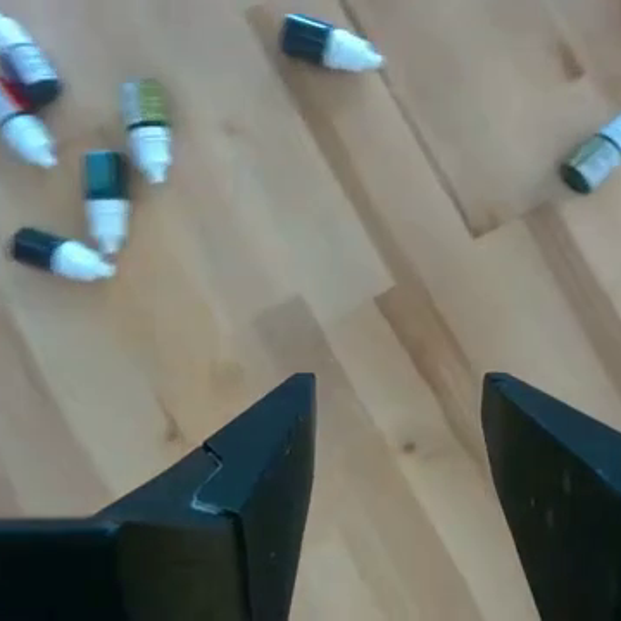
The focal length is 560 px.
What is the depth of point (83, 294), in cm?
28.2
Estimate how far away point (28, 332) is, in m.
0.28
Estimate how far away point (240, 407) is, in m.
0.28
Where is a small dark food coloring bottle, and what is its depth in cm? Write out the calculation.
Location: (43, 250)
Endpoints: (13, 240), (114, 273)
Span in pixels = sqrt((114 - 13)**2 + (273 - 240)**2) = 106 px
Actual span ~ 4.9 cm
Distance = focal length * actual span / span in pixels = 560 * 4.9 / 106 = 25.9 cm
